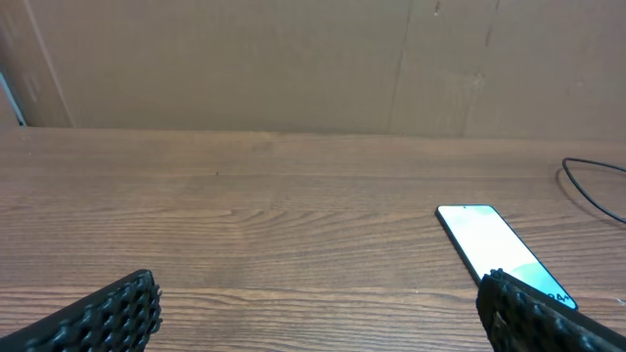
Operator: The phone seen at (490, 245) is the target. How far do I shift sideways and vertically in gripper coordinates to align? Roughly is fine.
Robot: It's 19 centimetres to the right and 15 centimetres down in the gripper's frame.
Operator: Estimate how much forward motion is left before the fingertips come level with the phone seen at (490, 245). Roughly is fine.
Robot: 20 centimetres more.
